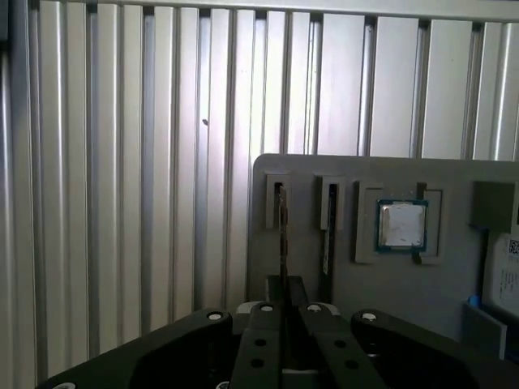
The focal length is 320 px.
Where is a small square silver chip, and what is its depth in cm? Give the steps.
Location: (401, 226)
Edges: (400, 249), (403, 200)
Size in the image = sqrt((403 - 400)^2 + (249 - 200)^2) = 49 px
Physical size ≈ 3.4 cm
Distance from the camera = focal length * physical size / size in the image = 320 * 3.4 / 49 = 22.2 cm
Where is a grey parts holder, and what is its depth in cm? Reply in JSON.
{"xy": [388, 300], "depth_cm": 23.8}
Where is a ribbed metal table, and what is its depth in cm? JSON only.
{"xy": [122, 203], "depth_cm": 23.5}
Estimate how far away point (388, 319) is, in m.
0.104
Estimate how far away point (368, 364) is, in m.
0.076
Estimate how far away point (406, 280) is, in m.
0.236
